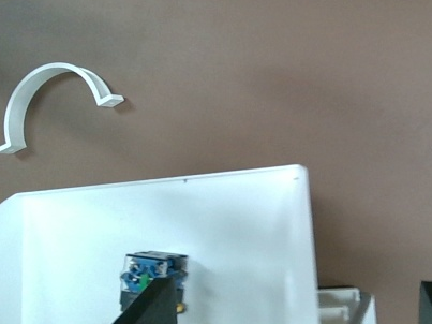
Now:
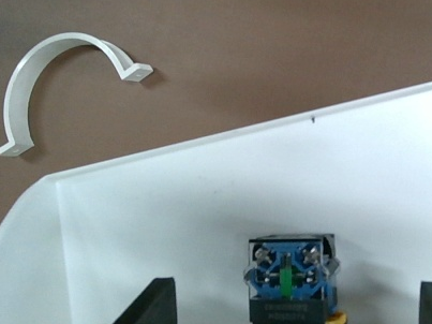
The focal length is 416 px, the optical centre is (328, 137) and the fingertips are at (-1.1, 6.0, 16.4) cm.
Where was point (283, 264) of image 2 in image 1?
[143, 271]
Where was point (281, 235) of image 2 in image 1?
[149, 253]
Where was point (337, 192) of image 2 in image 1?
[193, 229]
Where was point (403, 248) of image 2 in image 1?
[226, 269]
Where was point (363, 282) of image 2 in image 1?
[201, 288]
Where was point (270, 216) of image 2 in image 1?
[153, 238]
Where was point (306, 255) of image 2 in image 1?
[156, 268]
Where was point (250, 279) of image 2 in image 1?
[123, 278]
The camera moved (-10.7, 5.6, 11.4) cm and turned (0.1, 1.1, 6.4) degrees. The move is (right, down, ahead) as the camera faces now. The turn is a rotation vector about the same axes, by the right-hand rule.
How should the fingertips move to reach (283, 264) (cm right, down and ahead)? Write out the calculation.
Match in image 1: (143, 271)
Lens distortion: small
Corrected for the turn = (143, 271) rotated by (-0.1, -1.1, -6.4) degrees = (150, 293)
Parallax in x = 150 - 283 = -133 px
Pixels from centre = 150 - 328 = -178 px
Depth = (focal length · move right - pixels from centre · move ahead) / parallax = (416 · (-10.7) - (-178) · 11.4) / (-133) = (-4451.2 - (-2029.2)) / (-133) = -2422 / (-133) = 18.2 cm
Right of the camera = (x - centre x) · depth / focal length = (283 - 328) · 18.2 / 416 = -2.0 cm
Down from the camera = (y - centre y) · depth / focal length = (264 - 137) · 18.2 / 416 = 5.6 cm
From the fingertips = (right, down, depth) - fingertips = (-2.0, 5.6, 18.2) - (-1.1, 6.0, 16.4) = (-0.9, -0.4, 1.8) cm
Is that point where the fingertips would close? no
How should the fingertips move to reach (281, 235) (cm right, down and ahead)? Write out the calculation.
Match in image 1: (149, 253)
Lens distortion: small
Corrected for the turn = (149, 253) rotated by (-0.1, -1.1, -6.4) degrees = (154, 275)
Parallax in x = 154 - 281 = -127 px
Pixels from centre = 154 - 328 = -174 px
Depth = (focal length · move right - pixels from centre · move ahead) / parallax = (416 · (-10.7) - (-174) · 11.4) / (-127) = (-4451.2 - (-1983.6)) / (-127) = -2467.6 / (-127) = 19.4 cm
Right of the camera = (x - centre x) · depth / focal length = (281 - 328) · 19.4 / 416 = -2.2 cm
Down from the camera = (y - centre y) · depth / focal length = (235 - 137) · 19.4 / 416 = 4.6 cm
From the fingertips = (right, down, depth) - fingertips = (-2.2, 4.6, 19.4) - (-1.1, 6.0, 16.4) = (-1.1, -1.4, 3.0) cm
Is that point where the fingertips would close? no
